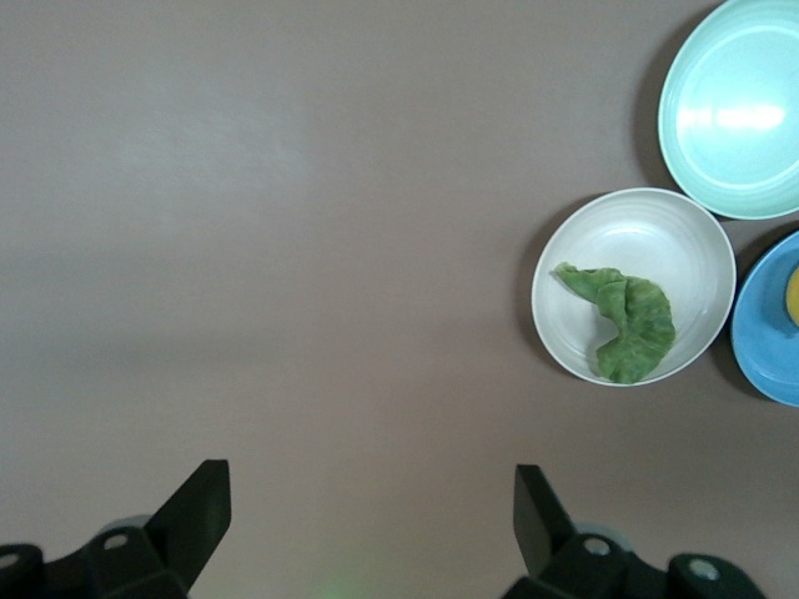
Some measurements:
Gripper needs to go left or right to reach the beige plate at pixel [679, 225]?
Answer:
With the gripper as reference, the beige plate at pixel [679, 225] sits to the right.
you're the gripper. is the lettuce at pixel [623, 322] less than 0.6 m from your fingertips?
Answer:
Yes
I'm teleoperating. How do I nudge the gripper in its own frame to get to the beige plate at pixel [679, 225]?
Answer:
Measured from the fingertips in the end effector's frame, the beige plate at pixel [679, 225] lies 0.278 m right, 0.113 m up and 0.314 m forward.
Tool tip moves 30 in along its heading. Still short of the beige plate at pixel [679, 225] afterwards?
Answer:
No
